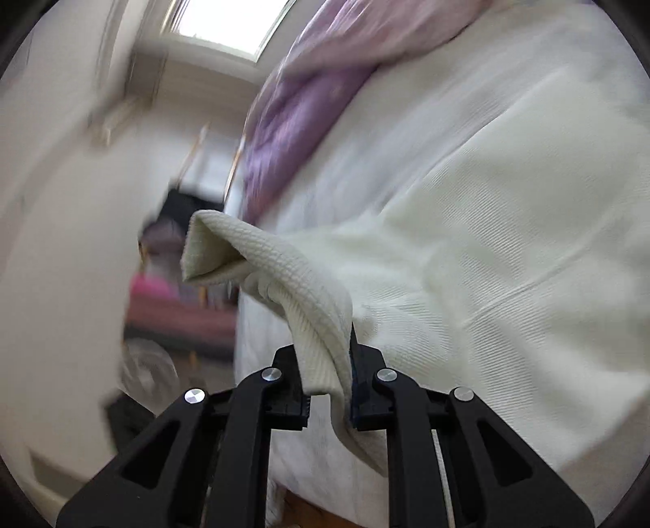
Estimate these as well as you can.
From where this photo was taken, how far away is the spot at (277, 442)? Approximately 0.441 m
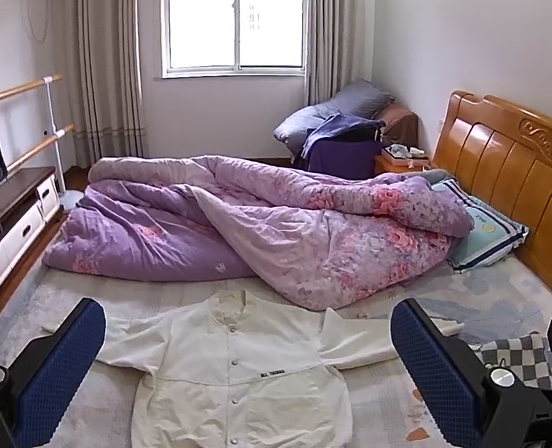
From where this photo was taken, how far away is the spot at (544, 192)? Approximately 1.145 m
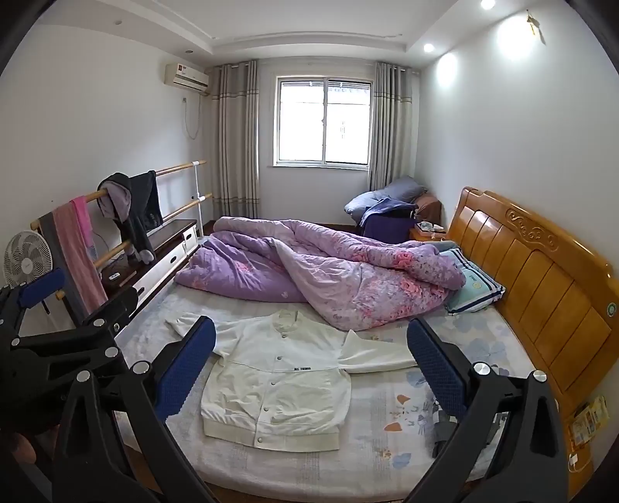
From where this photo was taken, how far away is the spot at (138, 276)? Approximately 1.582 m
